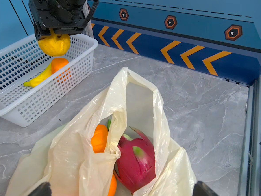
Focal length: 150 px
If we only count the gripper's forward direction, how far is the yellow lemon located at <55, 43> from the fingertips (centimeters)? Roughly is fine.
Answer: ~30 cm.
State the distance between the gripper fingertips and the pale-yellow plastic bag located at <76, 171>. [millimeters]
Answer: ~121 mm.
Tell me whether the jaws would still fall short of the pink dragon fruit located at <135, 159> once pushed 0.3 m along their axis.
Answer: No.
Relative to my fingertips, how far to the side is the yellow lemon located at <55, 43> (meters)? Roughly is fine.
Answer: Left 0.15 m.
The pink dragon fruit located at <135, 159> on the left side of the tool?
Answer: No.
